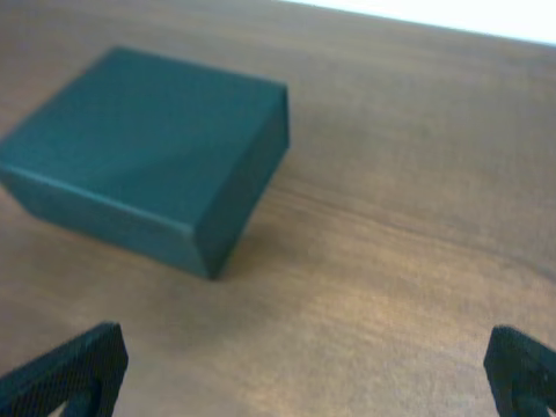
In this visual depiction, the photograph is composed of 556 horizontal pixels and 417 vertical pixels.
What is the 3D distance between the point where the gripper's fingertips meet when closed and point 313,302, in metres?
0.231

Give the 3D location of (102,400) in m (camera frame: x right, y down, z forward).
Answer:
(-0.040, 0.044, 0.089)

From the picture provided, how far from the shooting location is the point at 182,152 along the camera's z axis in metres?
0.315

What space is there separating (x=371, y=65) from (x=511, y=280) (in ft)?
1.127

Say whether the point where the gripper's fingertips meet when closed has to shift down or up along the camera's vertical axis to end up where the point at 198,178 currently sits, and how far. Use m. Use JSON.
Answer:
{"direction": "up", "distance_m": 0.058}

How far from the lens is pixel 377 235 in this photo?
355 mm

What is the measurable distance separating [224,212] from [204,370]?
0.123 metres

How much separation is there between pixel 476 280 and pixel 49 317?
1.210ft

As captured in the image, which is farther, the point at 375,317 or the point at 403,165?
the point at 403,165

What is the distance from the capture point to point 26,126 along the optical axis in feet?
1.127

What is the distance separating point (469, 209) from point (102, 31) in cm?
59.3

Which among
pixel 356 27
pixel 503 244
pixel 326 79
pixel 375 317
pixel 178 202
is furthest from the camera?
pixel 356 27

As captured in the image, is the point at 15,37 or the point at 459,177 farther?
the point at 15,37

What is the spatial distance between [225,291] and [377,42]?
0.442 meters

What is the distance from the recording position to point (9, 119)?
1.587 feet

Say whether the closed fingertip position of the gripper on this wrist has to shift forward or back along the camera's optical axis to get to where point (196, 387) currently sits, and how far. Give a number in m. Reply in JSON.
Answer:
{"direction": "forward", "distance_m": 0.192}

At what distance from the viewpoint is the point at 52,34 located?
606 millimetres

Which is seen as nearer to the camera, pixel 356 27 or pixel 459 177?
pixel 459 177

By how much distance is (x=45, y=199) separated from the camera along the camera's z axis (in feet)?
1.101

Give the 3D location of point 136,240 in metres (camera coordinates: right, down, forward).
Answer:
(-0.118, 0.027, 0.322)

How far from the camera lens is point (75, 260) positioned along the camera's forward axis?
1.176ft

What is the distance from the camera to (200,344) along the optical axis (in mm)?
305

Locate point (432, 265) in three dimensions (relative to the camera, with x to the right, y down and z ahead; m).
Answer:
(0.141, 0.052, 0.333)

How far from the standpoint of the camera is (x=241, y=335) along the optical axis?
30.7 centimetres

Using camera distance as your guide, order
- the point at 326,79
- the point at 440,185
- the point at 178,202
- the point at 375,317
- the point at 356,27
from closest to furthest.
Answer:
the point at 178,202 → the point at 375,317 → the point at 440,185 → the point at 326,79 → the point at 356,27

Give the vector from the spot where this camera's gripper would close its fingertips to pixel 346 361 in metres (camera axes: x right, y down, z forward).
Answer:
(0.047, 0.085, 0.194)

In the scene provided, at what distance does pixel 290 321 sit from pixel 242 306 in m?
0.043
